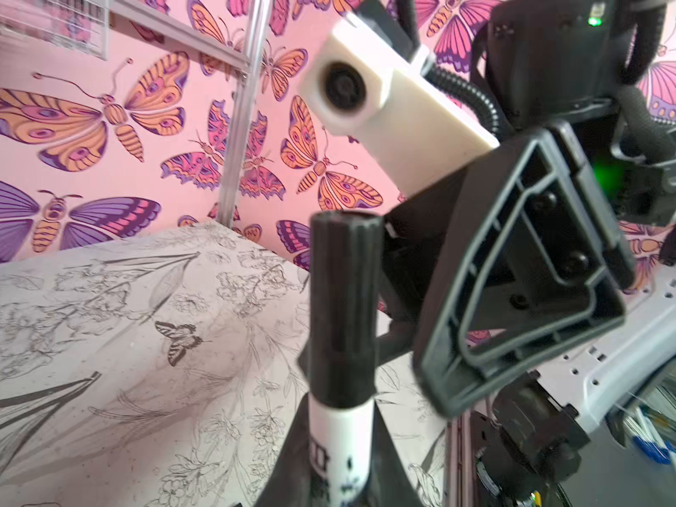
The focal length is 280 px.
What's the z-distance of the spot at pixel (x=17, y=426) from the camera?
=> 11.0 in
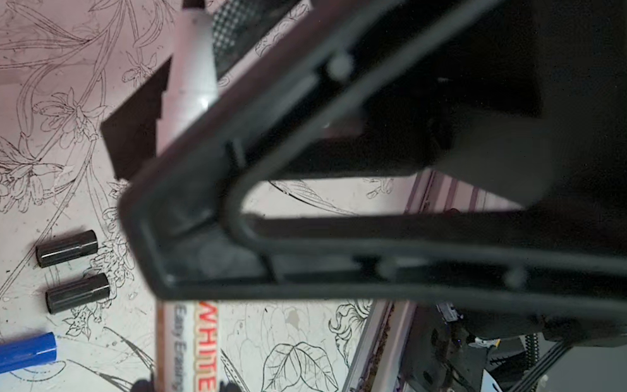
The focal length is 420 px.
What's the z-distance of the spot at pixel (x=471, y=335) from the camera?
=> 16.7 in
